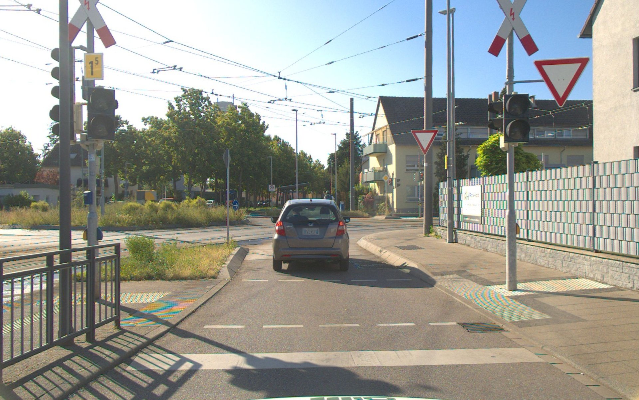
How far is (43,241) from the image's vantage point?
1984cm

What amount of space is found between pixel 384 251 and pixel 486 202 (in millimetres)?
3060

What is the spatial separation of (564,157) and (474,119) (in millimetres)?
9732

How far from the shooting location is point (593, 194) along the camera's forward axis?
9.02 meters

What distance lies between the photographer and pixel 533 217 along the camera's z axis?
11.6m

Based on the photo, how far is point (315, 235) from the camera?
11.0m

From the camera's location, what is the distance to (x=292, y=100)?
23992 mm

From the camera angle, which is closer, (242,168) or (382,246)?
(382,246)

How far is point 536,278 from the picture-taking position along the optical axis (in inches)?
374

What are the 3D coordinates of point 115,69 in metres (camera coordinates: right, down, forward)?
(-3.23, -1.87, 8.30)

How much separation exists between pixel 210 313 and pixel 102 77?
388cm

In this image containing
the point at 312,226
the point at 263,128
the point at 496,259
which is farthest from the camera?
the point at 263,128

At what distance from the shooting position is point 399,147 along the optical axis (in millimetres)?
52018

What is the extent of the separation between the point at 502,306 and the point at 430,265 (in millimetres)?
3811

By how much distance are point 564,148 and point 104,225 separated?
46.0 metres

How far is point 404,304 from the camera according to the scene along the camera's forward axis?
26.5 feet

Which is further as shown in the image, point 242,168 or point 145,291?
point 242,168

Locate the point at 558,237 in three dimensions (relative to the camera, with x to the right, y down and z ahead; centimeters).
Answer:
(461, 76, 1061)

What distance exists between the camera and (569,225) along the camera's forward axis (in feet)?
33.3

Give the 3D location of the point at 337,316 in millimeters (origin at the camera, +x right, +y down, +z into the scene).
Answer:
(171, 1555, 7306)

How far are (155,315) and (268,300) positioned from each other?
6.14 ft

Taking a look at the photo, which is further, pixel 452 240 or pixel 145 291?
pixel 452 240

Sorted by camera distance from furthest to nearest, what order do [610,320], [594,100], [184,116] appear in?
[184,116] → [594,100] → [610,320]
